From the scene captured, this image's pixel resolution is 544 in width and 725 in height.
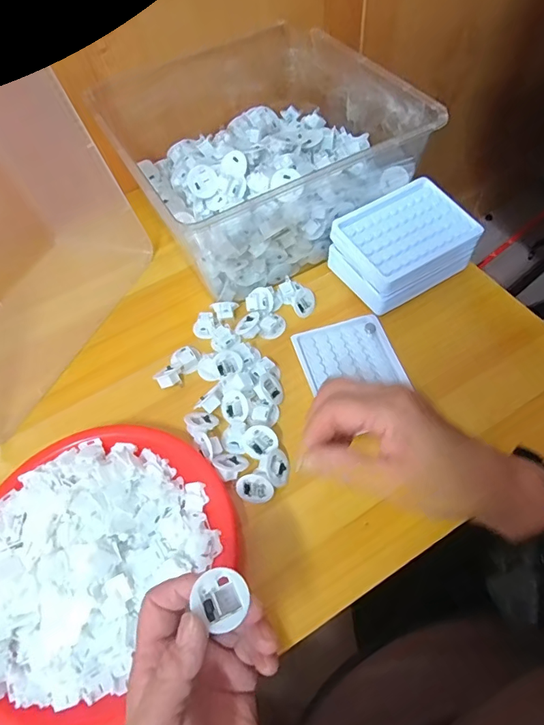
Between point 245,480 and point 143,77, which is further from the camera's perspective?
point 143,77

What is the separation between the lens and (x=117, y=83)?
1.817 ft

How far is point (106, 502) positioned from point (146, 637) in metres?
0.147

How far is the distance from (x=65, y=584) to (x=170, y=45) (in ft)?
1.987

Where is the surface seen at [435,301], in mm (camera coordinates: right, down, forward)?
(195, -73, 532)

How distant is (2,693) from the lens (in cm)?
32.1

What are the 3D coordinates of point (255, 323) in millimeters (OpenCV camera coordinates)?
(-18, -43, 489)

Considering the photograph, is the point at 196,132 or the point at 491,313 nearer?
the point at 491,313

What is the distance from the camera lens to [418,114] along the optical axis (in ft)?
1.540

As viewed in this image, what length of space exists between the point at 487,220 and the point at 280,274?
96.5 cm

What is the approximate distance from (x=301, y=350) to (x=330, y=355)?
31 mm

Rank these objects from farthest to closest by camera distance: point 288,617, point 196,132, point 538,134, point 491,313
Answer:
1. point 538,134
2. point 196,132
3. point 491,313
4. point 288,617

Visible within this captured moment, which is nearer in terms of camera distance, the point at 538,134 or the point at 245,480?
the point at 245,480

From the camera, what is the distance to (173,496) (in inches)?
15.49

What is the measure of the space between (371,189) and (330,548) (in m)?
0.394

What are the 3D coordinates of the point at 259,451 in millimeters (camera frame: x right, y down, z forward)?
(-12, 84, 418)

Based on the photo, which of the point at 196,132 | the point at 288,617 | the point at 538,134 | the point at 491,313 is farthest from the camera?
the point at 538,134

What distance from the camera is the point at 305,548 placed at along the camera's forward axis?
0.378 metres

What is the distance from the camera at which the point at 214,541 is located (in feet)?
1.217

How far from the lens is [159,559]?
365mm

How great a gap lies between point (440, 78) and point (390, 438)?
858 mm

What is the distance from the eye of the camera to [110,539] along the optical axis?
36.2 cm

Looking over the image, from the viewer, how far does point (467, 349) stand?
525 millimetres
